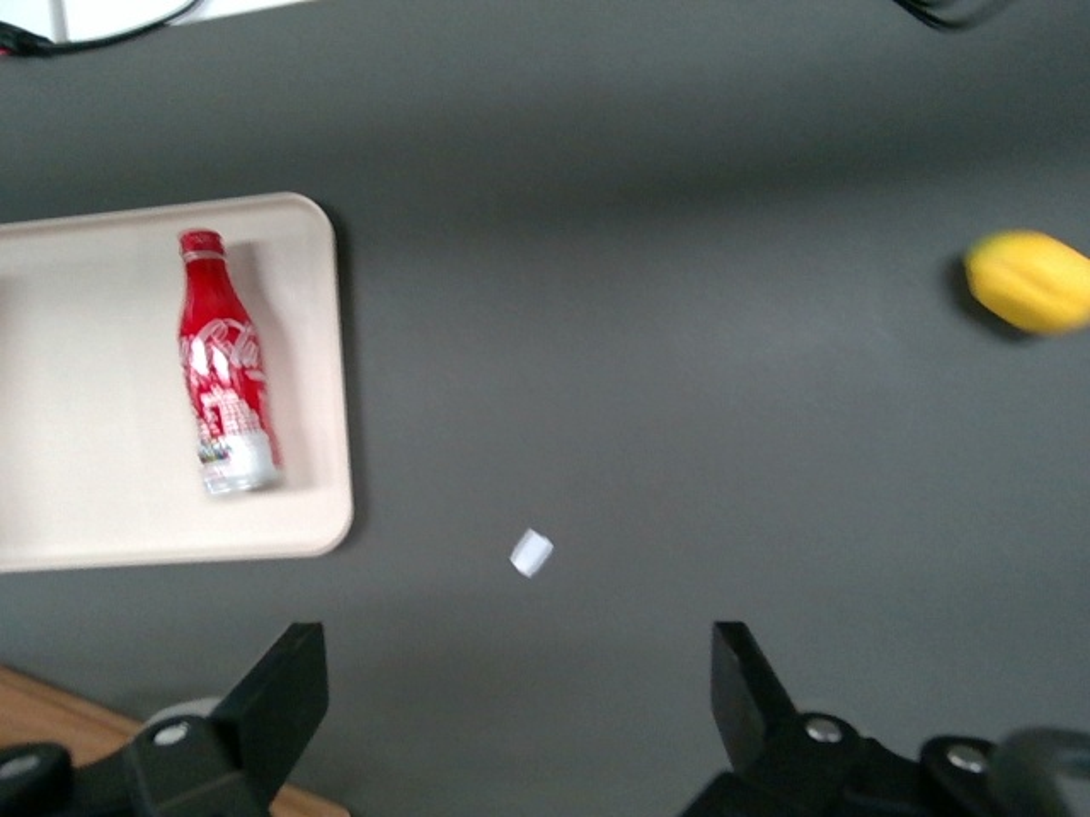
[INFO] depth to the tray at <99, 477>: 50 cm
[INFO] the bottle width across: 5 cm
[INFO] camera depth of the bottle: 46 cm
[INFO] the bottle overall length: 19 cm
